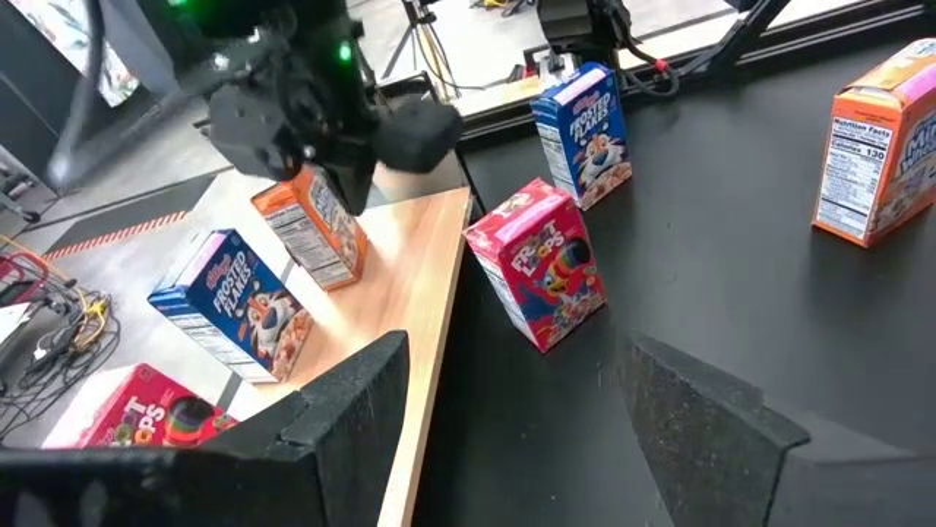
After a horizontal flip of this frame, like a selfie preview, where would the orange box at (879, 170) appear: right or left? left
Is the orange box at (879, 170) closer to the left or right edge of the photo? right
